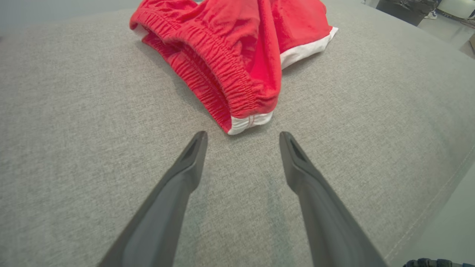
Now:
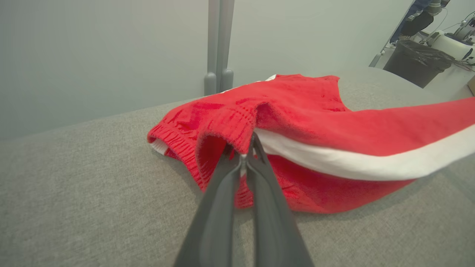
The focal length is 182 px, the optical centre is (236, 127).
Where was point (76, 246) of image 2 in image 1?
[67, 37]
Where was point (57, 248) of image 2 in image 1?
[57, 38]
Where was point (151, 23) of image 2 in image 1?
out of view
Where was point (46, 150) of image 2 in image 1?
[53, 19]
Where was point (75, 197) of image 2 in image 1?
[68, 27]
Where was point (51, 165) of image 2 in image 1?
[56, 21]
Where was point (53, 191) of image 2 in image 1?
[56, 26]
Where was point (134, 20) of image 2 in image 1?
out of view
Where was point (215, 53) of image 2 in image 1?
out of view
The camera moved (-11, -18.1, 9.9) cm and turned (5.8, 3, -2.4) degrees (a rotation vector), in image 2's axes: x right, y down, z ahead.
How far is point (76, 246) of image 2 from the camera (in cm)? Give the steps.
In image 1: (67, 37)
Lens distortion: too large to triangulate
Estimated depth ≈ 11.7 cm
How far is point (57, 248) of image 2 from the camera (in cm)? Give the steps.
In image 1: (57, 38)
Lens distortion: too large to triangulate
Estimated depth ≈ 11.4 cm
